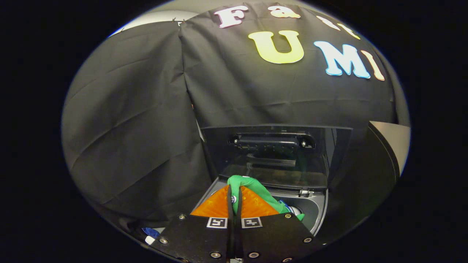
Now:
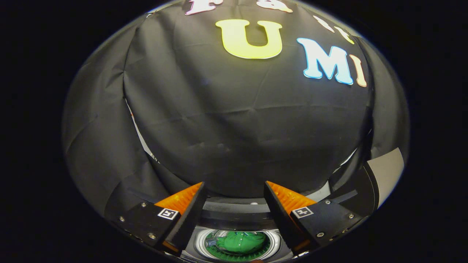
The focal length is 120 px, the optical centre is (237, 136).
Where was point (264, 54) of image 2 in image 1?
[291, 59]
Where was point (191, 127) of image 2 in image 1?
[241, 116]
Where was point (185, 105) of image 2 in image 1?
[236, 99]
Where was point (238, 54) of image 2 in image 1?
[272, 61]
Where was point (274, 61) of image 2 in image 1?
[300, 64]
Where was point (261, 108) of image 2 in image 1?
[296, 102]
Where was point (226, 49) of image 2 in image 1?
[262, 57]
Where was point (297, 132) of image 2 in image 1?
[328, 123]
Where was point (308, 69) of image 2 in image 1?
[329, 68]
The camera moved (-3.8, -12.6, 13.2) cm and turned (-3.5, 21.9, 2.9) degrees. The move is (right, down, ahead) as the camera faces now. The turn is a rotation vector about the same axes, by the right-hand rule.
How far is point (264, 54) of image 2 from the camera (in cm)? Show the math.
Match in image 1: (291, 59)
Lens distortion: too large to triangulate
Depth by eye ~ 40.7 cm
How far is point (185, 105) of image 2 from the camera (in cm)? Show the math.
Match in image 1: (236, 99)
Lens distortion: too large to triangulate
Depth by eye ~ 48.0 cm
